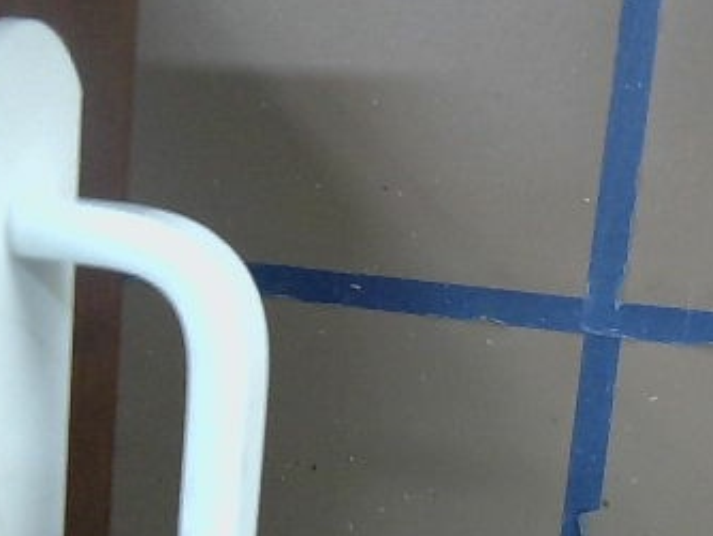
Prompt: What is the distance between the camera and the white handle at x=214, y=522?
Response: approx. 12.7 centimetres

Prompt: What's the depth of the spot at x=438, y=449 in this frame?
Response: approx. 27.8 centimetres

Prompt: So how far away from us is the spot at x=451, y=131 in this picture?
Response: approx. 27.3 centimetres

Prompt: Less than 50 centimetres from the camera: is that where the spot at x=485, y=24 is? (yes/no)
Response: yes

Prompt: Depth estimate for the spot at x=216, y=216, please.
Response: approx. 28.8 centimetres

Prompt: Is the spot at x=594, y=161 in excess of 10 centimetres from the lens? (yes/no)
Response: yes

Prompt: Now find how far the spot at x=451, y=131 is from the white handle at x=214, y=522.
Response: approx. 16.8 centimetres

